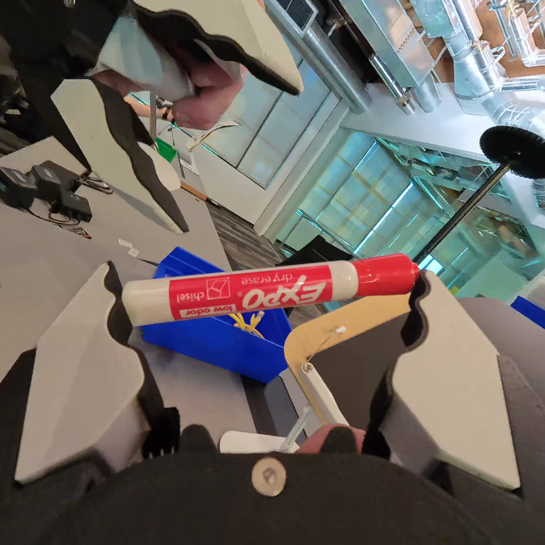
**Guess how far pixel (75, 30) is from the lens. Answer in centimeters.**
Pixel (75, 30) sits about 13.5 cm away.

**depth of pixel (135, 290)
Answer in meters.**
Looks like 0.107 m.

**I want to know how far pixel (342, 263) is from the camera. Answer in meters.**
It's 0.118 m away.

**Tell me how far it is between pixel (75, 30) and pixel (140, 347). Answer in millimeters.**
Roughly 409 mm.

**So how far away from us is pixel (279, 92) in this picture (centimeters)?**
About 475.9 cm.

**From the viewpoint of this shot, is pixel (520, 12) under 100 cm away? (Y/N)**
N

